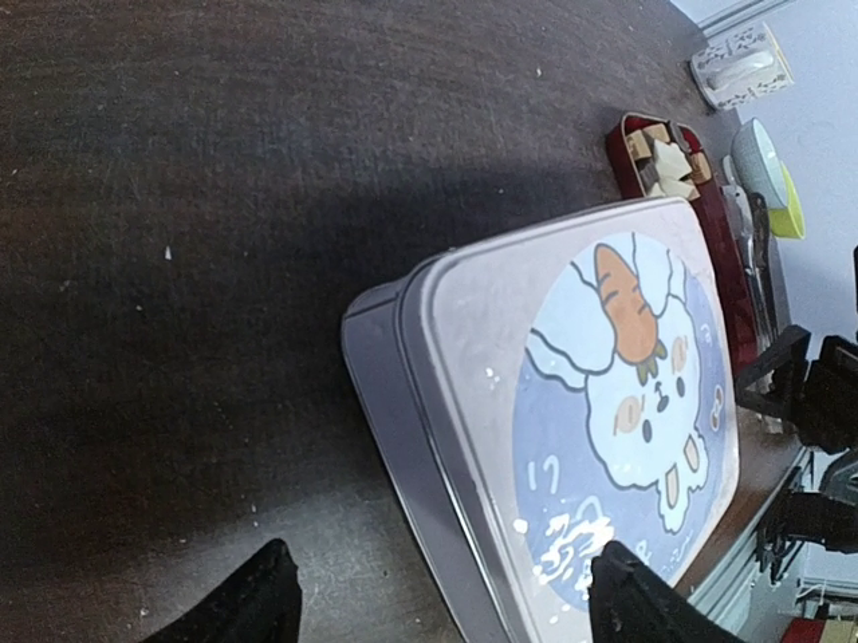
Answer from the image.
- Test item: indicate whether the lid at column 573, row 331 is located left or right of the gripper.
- Right.
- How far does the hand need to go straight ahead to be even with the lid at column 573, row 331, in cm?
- 7.6 centimeters.
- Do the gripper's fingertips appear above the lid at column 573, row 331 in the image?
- No.
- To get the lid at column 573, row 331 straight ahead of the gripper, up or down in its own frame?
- Up.
